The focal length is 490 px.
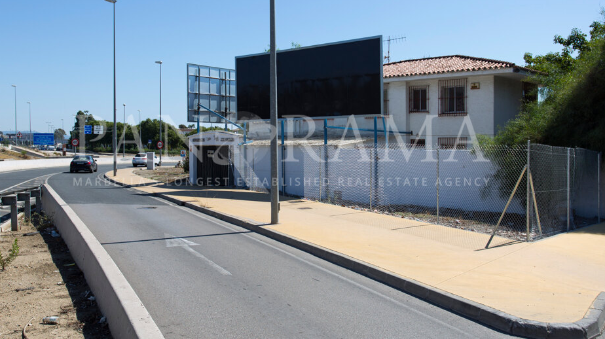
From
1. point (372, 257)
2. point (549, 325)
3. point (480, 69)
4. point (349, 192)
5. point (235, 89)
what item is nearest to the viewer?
point (549, 325)

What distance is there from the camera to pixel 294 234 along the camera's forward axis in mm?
10747

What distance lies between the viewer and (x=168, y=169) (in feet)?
141

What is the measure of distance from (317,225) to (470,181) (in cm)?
576

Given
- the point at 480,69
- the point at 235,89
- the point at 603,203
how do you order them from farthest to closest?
the point at 235,89
the point at 480,69
the point at 603,203

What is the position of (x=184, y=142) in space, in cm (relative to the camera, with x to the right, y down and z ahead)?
(-719, -162, 2923)

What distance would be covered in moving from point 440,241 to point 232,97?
58.8ft

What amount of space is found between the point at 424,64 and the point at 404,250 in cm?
1824

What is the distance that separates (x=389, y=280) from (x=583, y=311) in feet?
8.02

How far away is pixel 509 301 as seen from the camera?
20.5 feet

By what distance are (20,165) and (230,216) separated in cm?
4326

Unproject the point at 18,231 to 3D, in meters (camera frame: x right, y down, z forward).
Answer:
(-6.62, 1.46, 11.15)

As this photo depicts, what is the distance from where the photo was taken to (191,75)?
962 inches

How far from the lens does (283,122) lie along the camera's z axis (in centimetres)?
2119

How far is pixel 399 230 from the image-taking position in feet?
37.8

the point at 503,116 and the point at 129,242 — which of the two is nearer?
the point at 129,242

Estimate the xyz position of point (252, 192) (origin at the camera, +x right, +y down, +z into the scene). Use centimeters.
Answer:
(-226, 100, 2180)

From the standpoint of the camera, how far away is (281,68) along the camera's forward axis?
70.0ft

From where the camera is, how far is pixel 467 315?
6.02m

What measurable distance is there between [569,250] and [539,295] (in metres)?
3.65

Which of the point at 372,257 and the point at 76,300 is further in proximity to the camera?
the point at 372,257

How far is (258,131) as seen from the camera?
84.4ft

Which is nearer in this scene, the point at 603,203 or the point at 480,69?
the point at 603,203
